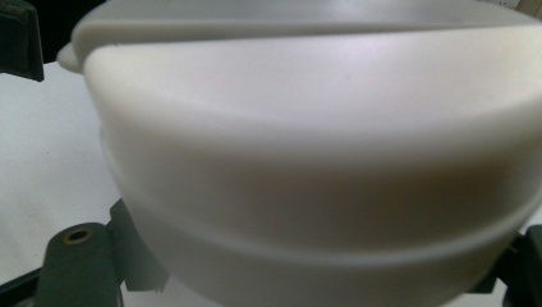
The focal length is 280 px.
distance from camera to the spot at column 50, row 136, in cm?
Approximately 22.0 cm.
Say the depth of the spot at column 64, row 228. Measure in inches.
Maybe 6.0 in.
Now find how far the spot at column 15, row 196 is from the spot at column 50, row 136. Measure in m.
Around 0.067 m, point to point.
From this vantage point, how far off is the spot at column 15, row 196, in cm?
Close to 16.9 cm.
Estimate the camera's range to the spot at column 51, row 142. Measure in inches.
Roughly 8.4 in.
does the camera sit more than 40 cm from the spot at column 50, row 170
No
